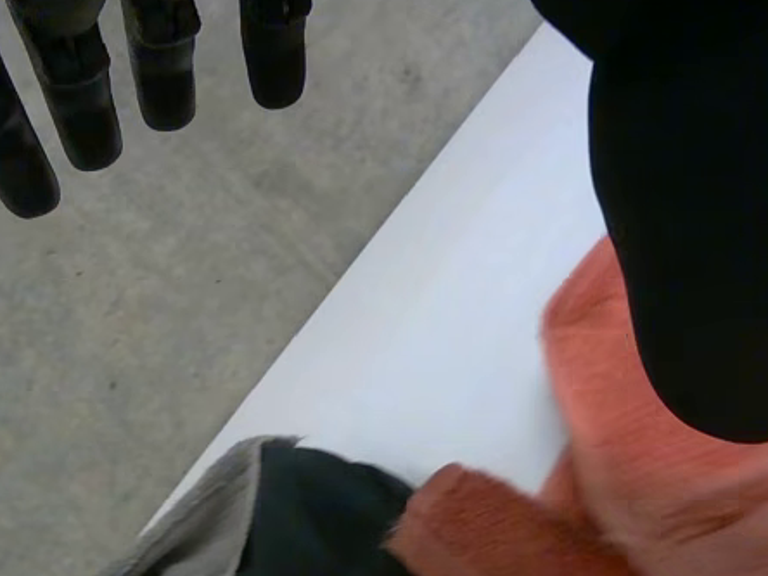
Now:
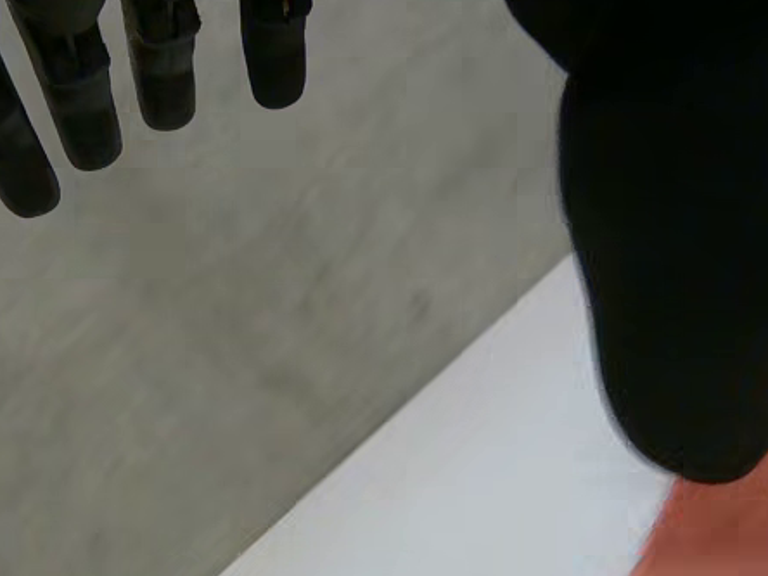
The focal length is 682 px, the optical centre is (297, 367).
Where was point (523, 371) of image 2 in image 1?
[544, 111]
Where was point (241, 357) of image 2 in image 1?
[228, 160]
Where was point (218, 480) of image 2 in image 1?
[229, 298]
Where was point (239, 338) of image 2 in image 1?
[222, 139]
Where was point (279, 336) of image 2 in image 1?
[265, 131]
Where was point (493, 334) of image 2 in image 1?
[496, 96]
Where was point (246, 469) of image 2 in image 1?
[256, 283]
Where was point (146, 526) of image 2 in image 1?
[162, 359]
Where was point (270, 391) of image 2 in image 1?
[267, 195]
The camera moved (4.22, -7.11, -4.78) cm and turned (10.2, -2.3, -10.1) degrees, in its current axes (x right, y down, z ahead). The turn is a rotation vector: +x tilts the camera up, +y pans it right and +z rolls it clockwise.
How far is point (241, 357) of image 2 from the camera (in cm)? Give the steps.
Same point in image 1: (228, 160)
Lens distortion: small
Without the rotation = (228, 160) rotated by (-10.2, 2.3, 10.1) degrees = (283, 281)
Disparity in y = 281 − 357 = -76 px
Pixels from centre = 281 − 367 = -86 px
Depth = (focal length × move down − pixels from centre × move ahead) / disparity = (682 × (-7.11) − (-86) × (-4.78)) / (-76) = (-4849.02 − 411.08) / (-76) = -5260.1 / (-76) = 69.2 cm
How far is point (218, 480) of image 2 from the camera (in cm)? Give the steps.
Same point in image 1: (229, 298)
Lens distortion: small
Without the rotation = (229, 298) rotated by (-10.2, 2.3, 10.1) degrees = (259, 411)
Disparity in y = 411 − 480 = -69 px
Pixels from centre = 411 − 367 = 44 px
Depth = (focal length × move down − pixels from centre × move ahead) / disparity = (682 × (-7.11) − 44 × (-4.78)) / (-69) = (-4849.02 − (-210.32)) / (-69) = -4638.7 / (-69) = 67.2 cm
